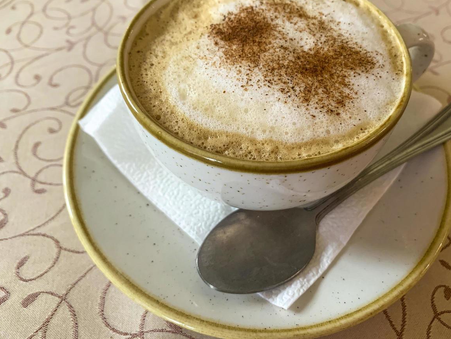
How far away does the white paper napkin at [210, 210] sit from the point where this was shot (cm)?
approx. 20.2 centimeters

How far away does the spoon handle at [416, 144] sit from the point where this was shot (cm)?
approx. 21.3 centimeters

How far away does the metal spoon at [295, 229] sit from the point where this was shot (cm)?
approx. 19.5 centimeters

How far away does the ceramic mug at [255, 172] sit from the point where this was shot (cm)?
approx. 16.2 centimeters

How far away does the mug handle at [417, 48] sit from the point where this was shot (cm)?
approx. 21.7 centimeters

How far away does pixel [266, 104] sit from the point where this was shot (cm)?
approx. 17.9 centimeters

